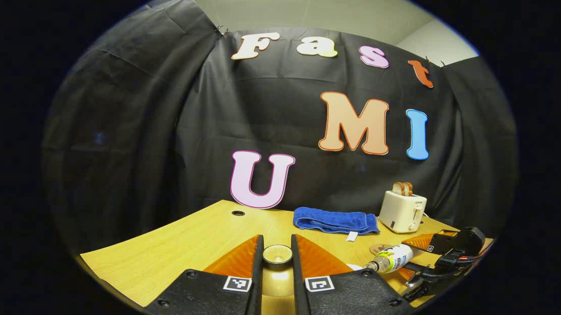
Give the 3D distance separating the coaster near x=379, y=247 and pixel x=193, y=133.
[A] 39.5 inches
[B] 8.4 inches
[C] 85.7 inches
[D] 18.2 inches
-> [A] 39.5 inches
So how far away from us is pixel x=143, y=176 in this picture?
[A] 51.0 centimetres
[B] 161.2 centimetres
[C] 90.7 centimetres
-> [A] 51.0 centimetres
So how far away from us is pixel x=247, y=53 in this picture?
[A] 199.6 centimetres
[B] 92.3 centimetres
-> [B] 92.3 centimetres
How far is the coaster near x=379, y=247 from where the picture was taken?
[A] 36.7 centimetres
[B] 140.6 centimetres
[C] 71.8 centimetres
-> [A] 36.7 centimetres
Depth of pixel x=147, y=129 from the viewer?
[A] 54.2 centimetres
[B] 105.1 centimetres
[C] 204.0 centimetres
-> [A] 54.2 centimetres
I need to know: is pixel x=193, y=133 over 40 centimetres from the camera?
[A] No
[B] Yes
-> [B] Yes
